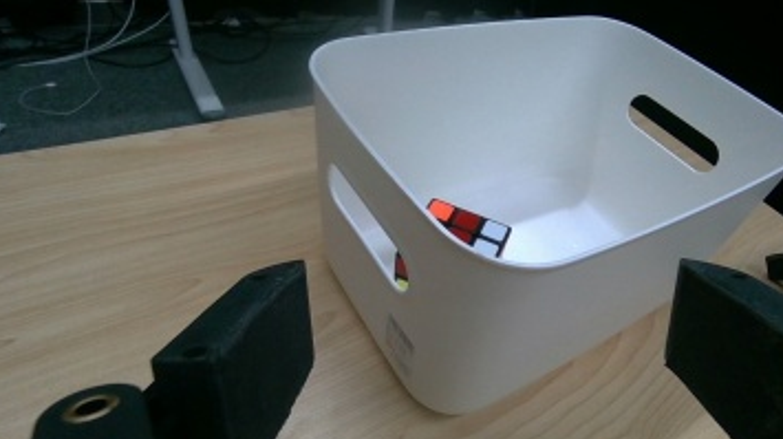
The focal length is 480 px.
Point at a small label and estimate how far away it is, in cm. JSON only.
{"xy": [395, 338], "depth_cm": 25.4}
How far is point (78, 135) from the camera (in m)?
1.307
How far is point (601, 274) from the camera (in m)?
0.204
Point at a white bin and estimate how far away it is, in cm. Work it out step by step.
Pixel: (473, 115)
Edge pixels: (333, 269), (693, 59)
Span in pixels = √((693 - 333)² + (269 - 59)²) = 417 px
Physical span ≈ 28.5 cm
Depth = focal length · physical span / span in pixels = 480 · 28.5 / 417 = 32.8 cm
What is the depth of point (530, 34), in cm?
33.0
